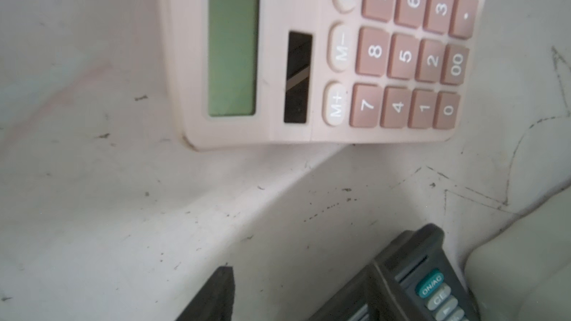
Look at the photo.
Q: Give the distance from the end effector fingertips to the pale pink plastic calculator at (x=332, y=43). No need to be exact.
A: 9 cm
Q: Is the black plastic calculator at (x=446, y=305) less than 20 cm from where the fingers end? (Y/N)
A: Y
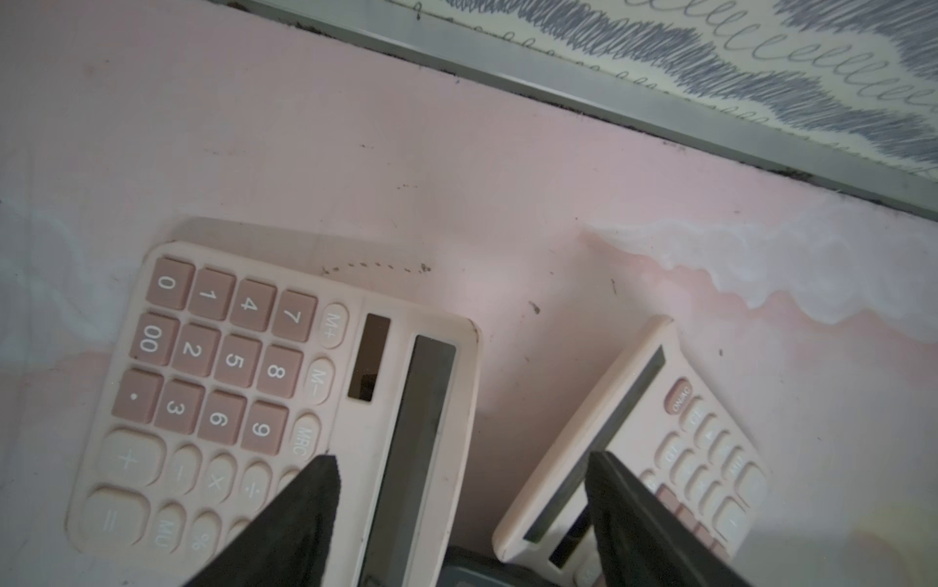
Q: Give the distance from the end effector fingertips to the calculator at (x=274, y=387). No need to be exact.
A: 9 cm
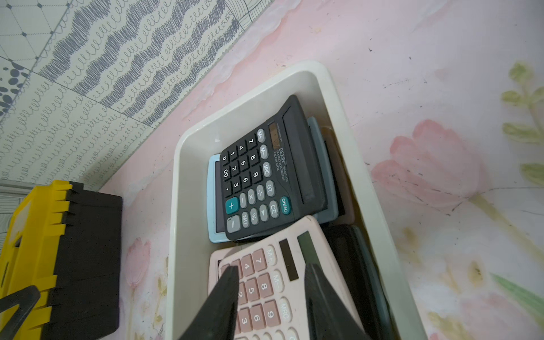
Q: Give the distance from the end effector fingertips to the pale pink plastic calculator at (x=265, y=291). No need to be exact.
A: 11 cm
